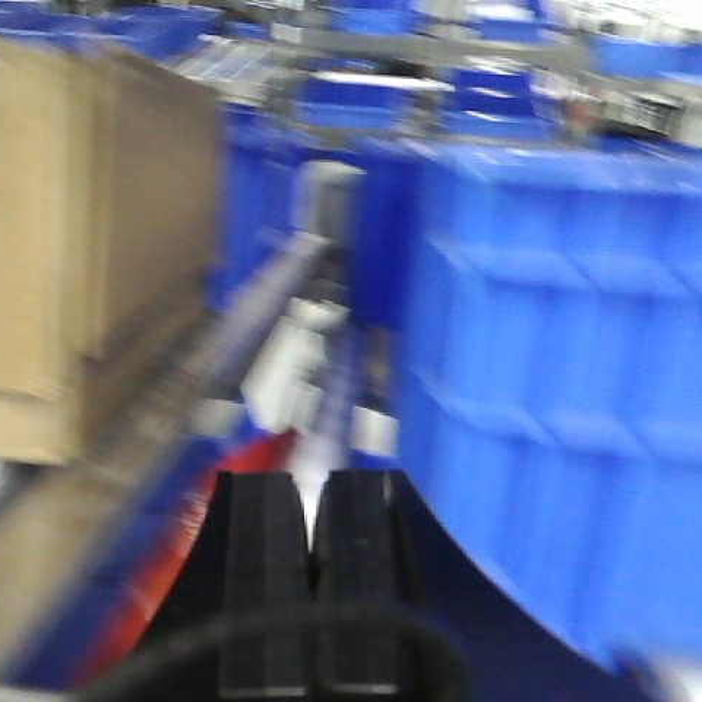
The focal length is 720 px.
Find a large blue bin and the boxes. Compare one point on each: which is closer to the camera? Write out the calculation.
Large blue bin: pixel (601, 353), depth ≈ 22.6 cm
Boxes: pixel (3, 236), depth ≈ 32.7 cm
Depths: 22.6 < 32.7
Answer: large blue bin
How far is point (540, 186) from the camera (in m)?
0.216
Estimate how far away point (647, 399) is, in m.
0.228
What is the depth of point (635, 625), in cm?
25.4
